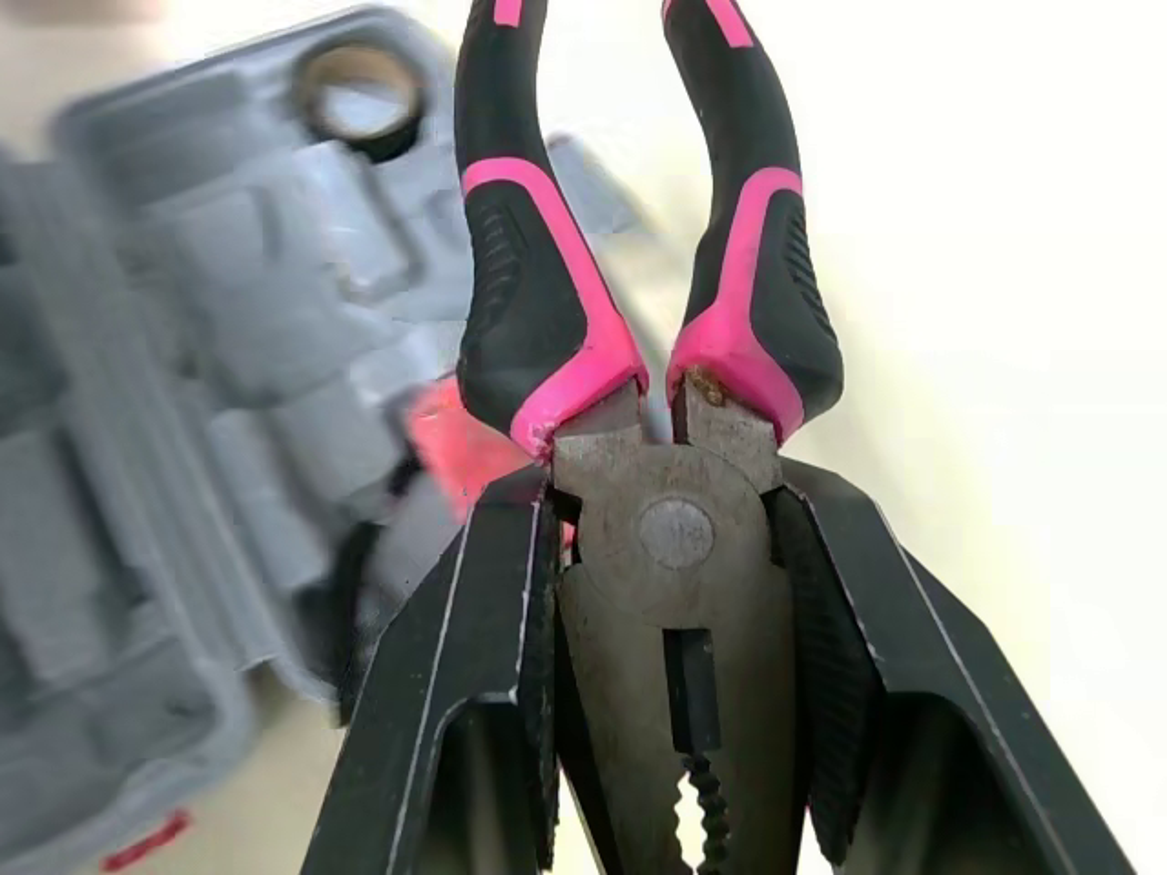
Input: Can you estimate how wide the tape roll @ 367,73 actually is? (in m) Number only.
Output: 0.043
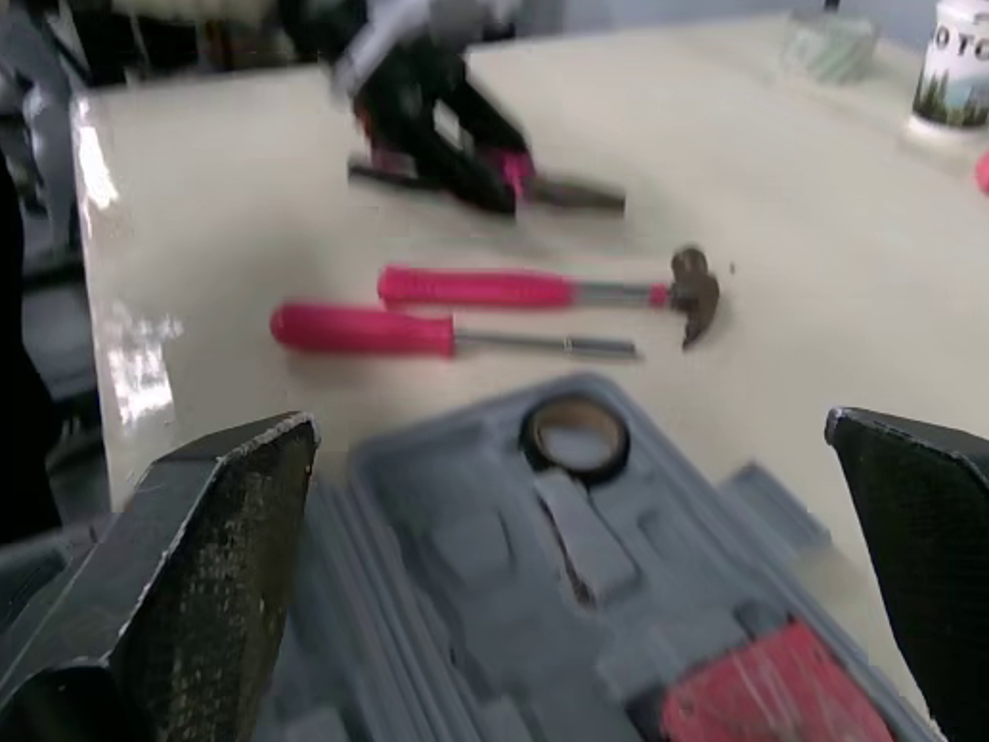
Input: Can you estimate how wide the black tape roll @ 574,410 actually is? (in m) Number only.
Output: 0.045
